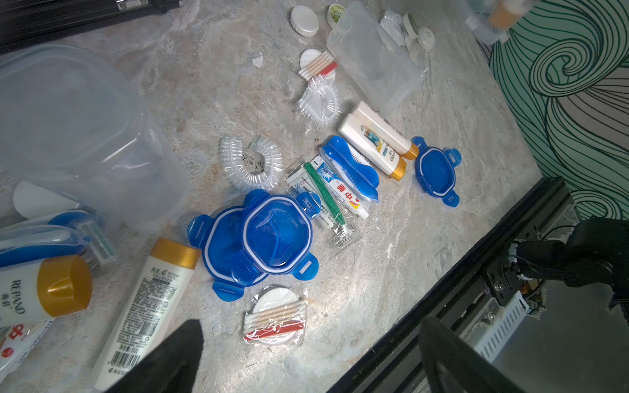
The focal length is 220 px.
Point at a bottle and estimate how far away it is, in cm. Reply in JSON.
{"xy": [150, 306], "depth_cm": 19.9}
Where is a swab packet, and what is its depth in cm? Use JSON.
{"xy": [275, 317], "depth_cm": 25.4}
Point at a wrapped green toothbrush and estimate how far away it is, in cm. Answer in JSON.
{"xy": [322, 190], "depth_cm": 29.5}
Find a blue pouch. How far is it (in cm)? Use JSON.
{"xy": [352, 169], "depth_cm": 32.2}
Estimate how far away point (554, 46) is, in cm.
49.5
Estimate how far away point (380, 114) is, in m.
0.35
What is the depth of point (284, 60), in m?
0.33
